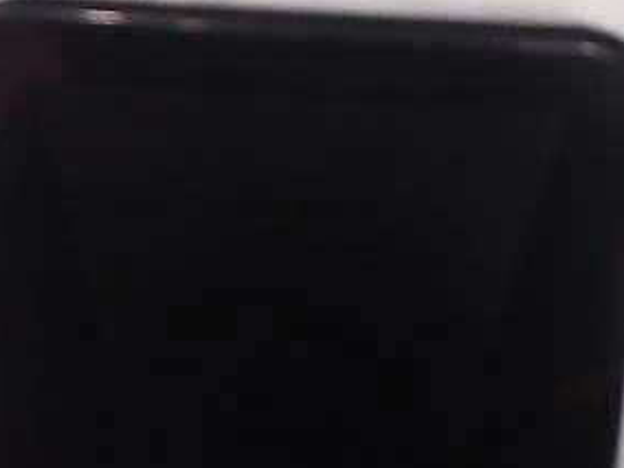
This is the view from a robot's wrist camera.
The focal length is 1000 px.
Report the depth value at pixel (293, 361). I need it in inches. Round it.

Looks like 3 inches.

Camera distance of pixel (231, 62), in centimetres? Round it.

Its depth is about 8 centimetres.

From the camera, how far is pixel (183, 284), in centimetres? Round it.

About 8 centimetres from the camera.

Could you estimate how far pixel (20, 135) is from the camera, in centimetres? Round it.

It's roughly 8 centimetres from the lens.

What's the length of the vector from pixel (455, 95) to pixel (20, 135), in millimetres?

About 33 millimetres, straight-line.

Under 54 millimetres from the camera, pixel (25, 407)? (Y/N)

N

